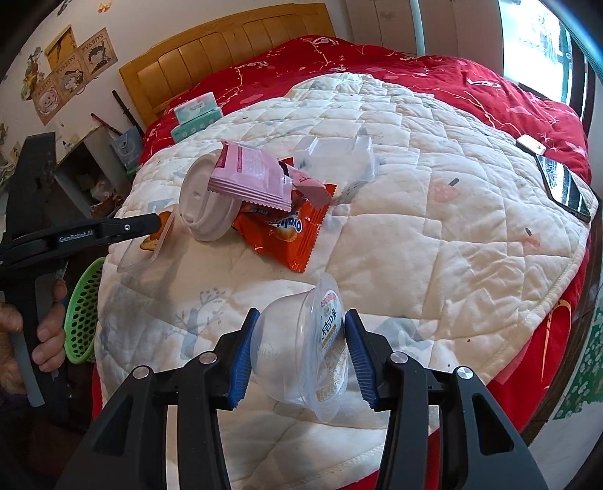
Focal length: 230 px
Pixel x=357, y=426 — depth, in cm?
9.6 cm.
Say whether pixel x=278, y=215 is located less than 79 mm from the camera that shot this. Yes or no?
No.
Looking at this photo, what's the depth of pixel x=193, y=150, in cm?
40.4 cm.
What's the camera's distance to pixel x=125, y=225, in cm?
14.8 cm.
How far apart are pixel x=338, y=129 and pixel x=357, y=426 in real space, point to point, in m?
0.363 m.
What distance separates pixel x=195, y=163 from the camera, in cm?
20.4 cm.
